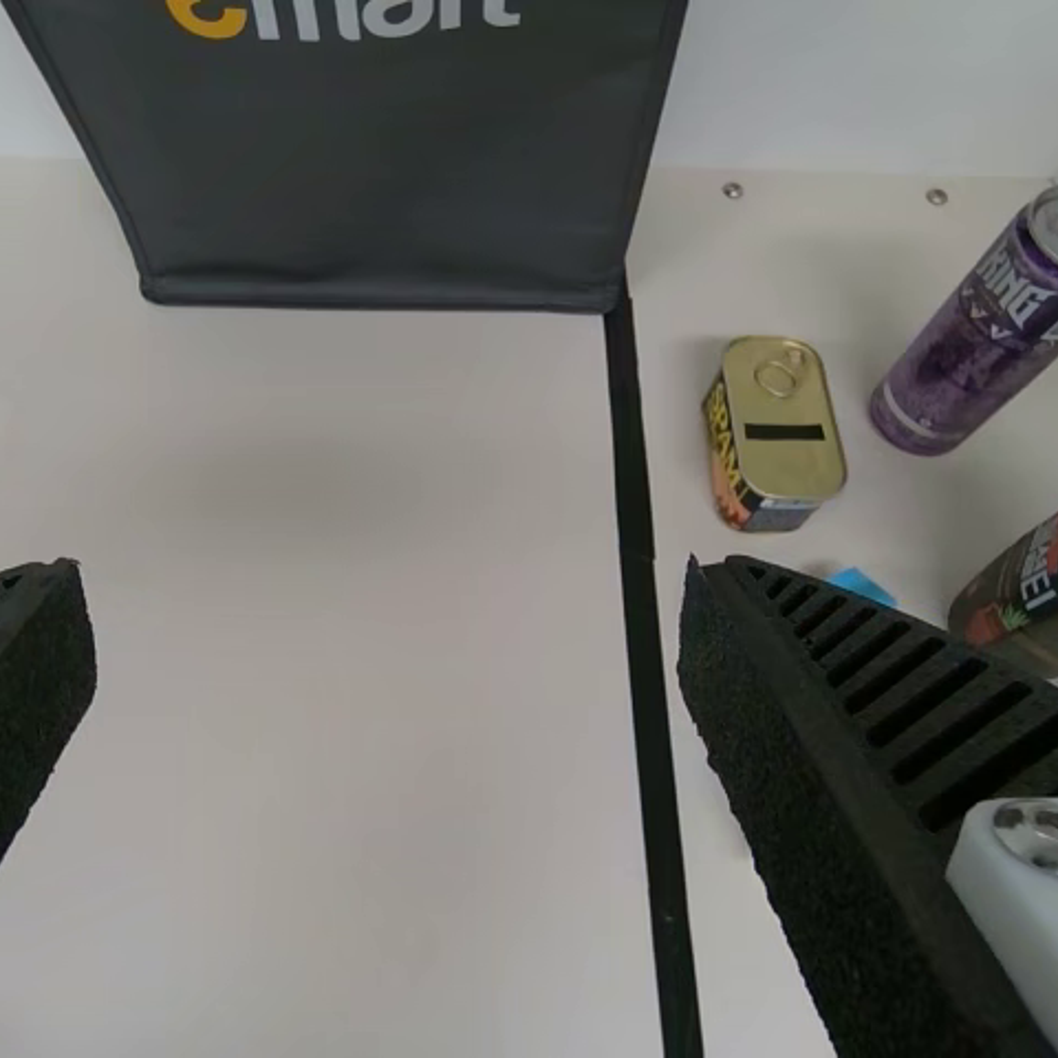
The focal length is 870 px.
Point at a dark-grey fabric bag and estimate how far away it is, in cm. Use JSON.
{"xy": [382, 190], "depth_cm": 46.3}
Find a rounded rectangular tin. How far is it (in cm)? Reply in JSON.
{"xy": [774, 433], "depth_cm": 45.6}
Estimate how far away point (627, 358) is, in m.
0.531
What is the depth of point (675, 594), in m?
0.468
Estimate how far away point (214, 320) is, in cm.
53.7
